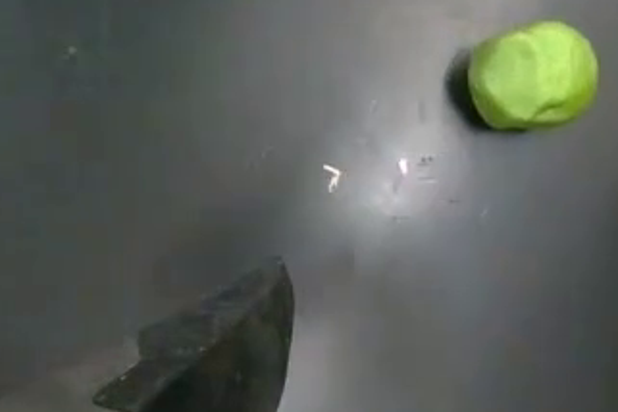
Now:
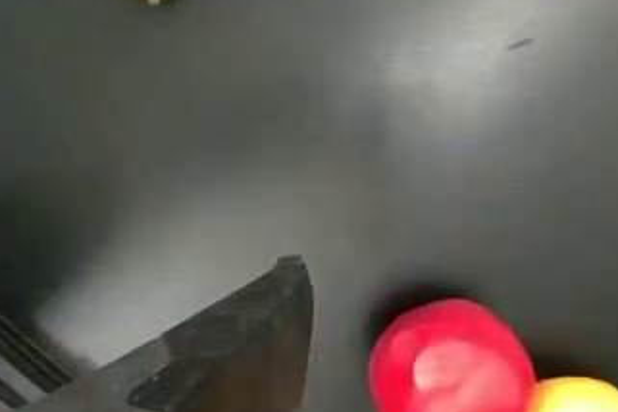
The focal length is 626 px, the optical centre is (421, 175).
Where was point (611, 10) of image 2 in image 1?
[471, 274]
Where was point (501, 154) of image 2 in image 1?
out of view
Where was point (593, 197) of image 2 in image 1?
out of view
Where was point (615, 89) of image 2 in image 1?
[510, 345]
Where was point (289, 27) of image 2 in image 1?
out of view
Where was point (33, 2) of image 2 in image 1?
out of view
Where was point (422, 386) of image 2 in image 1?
out of view
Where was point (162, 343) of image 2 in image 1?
on the gripper
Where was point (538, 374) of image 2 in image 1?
out of view
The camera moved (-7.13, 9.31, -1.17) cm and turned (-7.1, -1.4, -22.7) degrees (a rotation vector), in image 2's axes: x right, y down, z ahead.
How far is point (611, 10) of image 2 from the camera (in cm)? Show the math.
Same point in image 1: (471, 274)
Lens distortion: small
Without the rotation = (471, 274) rotated by (7.1, 1.4, 22.7) degrees = (459, 212)
Parallax in y = 212 - 10 = 202 px
Pixels from centre = 212 - 175 = 37 px
Depth = (focal length × move down - pixels from centre × move ahead) / parallax = (626 × 9.31 - 37 × (-1.17)) / 202 = (5828.06 - (-43.29)) / 202 = 5871.35 / 202 = 29.1 cm
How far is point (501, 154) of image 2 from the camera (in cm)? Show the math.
Same point in image 1: out of view, so can't triangulate
Depth ≈ 29.2 cm
